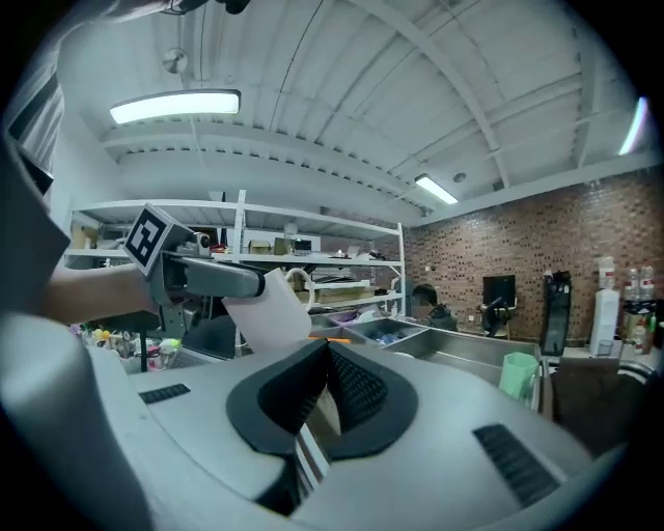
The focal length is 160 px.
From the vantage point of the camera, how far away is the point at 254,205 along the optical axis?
118.9 cm

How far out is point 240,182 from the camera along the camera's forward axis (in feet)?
5.83

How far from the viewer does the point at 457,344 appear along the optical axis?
0.36 metres

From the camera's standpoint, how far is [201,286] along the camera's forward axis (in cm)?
12.2

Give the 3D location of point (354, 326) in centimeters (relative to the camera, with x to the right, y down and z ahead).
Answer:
(10.4, 24.9, 58.7)

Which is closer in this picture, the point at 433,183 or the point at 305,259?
the point at 305,259

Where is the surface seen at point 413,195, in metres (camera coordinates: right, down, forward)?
(1.624, -1.288, 2.621)

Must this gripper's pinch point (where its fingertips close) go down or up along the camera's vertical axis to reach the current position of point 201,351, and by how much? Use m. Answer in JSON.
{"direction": "down", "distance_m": 0.346}

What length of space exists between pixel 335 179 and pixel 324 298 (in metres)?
1.92

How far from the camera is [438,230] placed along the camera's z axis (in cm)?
304.6

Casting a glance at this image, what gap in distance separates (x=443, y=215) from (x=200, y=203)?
159.61 inches

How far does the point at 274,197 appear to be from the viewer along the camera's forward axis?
2.28 m

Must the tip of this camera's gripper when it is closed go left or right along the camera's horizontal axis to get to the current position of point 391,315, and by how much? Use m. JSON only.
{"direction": "right", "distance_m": 0.739}

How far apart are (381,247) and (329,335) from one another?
13.985 ft

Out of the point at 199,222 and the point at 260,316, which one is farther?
the point at 199,222

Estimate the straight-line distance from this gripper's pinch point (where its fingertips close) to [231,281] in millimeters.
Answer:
88

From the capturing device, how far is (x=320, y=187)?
223.6 cm

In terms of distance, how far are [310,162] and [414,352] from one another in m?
2.42

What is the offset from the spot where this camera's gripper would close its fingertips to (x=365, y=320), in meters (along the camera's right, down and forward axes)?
(0.165, 0.191, 0.518)

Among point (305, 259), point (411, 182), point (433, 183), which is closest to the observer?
point (305, 259)

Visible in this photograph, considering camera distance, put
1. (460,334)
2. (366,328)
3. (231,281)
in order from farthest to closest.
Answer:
1. (366,328)
2. (460,334)
3. (231,281)

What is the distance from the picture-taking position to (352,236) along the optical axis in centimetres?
224.4

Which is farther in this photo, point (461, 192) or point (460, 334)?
point (461, 192)

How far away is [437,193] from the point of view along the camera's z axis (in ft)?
6.37

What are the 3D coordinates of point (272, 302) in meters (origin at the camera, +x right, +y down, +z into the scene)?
(-0.054, 0.038, 0.144)

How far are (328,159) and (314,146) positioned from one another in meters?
0.23

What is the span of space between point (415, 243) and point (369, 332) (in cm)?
363.5
